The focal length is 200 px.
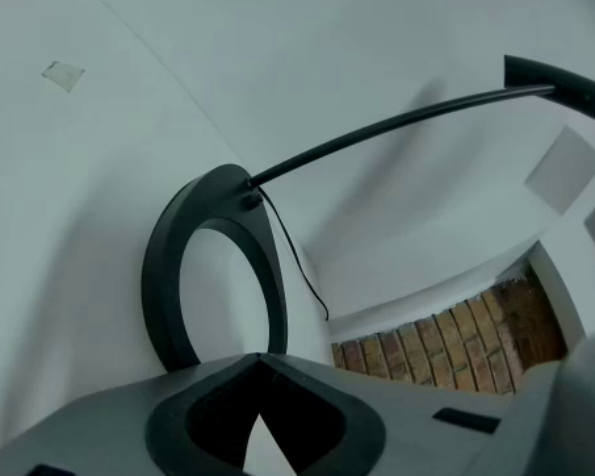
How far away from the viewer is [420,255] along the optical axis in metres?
0.422

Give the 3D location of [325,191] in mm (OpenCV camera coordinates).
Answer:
(48, -79, 340)

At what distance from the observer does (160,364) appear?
0.218 feet

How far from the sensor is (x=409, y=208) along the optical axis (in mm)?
405

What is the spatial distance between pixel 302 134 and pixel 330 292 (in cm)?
32.8

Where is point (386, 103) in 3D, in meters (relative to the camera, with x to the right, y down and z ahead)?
(0.129, -0.185, 0.248)

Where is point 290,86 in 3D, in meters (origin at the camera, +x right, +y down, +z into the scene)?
(-0.001, -0.184, 0.214)

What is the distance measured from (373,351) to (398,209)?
1.227ft

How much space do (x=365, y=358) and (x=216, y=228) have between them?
546mm

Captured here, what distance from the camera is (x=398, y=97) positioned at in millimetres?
244

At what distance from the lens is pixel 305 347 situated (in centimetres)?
25.3

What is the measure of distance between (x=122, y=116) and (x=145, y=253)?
9.7cm

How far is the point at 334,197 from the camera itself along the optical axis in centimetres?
35.4

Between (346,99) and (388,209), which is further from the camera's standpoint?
(388,209)

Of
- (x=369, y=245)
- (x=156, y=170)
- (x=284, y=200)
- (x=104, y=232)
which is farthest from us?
(x=369, y=245)

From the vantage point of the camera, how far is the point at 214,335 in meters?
0.103

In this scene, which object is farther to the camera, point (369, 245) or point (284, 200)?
point (369, 245)

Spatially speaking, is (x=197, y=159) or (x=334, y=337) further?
(x=334, y=337)

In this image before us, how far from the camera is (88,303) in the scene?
0.045m

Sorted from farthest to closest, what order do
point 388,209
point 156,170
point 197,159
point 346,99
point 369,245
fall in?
point 369,245
point 388,209
point 346,99
point 197,159
point 156,170

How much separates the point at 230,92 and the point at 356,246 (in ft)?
1.280

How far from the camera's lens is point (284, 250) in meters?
0.294

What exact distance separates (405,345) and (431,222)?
1.047 feet
